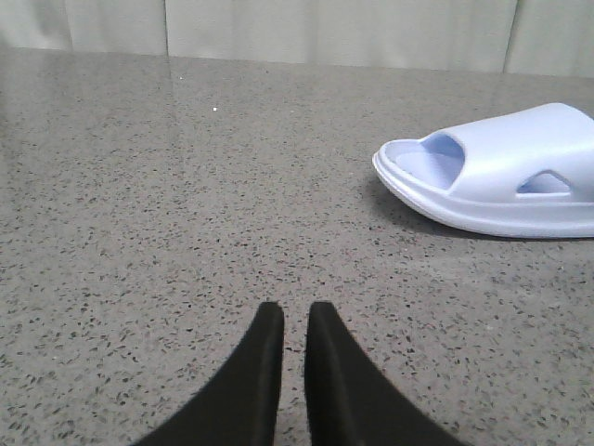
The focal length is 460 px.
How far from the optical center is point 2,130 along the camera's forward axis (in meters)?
0.363

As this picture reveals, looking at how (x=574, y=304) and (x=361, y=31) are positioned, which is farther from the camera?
(x=361, y=31)

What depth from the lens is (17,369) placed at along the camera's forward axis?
17.4 cm

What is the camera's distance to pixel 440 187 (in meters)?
0.263

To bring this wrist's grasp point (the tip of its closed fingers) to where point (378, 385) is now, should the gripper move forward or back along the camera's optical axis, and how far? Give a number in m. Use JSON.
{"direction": "back", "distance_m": 0.039}

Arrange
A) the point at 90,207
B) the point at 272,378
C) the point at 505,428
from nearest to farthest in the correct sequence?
the point at 272,378 → the point at 505,428 → the point at 90,207

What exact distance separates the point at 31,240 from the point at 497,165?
0.254 metres

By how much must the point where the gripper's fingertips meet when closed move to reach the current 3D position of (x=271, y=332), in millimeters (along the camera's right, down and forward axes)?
(-5, -7, -23)

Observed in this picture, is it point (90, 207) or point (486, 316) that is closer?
point (486, 316)

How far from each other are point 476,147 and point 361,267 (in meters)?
0.102

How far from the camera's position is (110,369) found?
176 mm

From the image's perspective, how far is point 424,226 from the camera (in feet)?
0.897

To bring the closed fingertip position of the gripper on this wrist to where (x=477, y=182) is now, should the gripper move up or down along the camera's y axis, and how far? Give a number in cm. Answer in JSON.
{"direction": "up", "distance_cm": 4.5}

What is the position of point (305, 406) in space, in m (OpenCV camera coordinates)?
(0.003, 0.073, 0.167)

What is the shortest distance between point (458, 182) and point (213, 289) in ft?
0.469

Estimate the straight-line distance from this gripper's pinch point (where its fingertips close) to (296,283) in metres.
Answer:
0.106

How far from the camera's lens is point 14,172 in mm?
306

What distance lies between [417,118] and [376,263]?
0.240 meters

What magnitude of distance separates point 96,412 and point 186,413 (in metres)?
0.116

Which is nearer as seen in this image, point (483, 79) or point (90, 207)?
point (90, 207)

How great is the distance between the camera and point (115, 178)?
11.99 inches

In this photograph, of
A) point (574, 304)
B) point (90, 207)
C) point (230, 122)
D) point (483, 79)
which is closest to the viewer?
point (574, 304)

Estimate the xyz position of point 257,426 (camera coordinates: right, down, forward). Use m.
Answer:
(-0.006, 0.031, 0.064)

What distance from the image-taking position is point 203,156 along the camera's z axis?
0.341 meters

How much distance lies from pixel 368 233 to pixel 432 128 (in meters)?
0.195

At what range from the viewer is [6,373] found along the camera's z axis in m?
0.172

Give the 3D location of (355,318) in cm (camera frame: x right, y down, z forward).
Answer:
(2.6, 5.1, 20.5)
